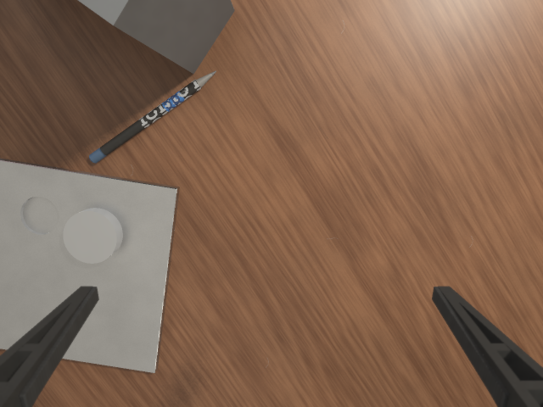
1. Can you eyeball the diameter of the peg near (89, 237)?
around 37 millimetres
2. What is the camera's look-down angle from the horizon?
around 80°
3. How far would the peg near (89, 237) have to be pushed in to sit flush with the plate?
around 12 millimetres
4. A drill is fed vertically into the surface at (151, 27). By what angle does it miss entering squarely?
around 90°
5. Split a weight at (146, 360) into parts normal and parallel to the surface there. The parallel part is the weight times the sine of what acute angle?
around 0°
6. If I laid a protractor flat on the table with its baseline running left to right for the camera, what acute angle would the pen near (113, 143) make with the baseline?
around 34°
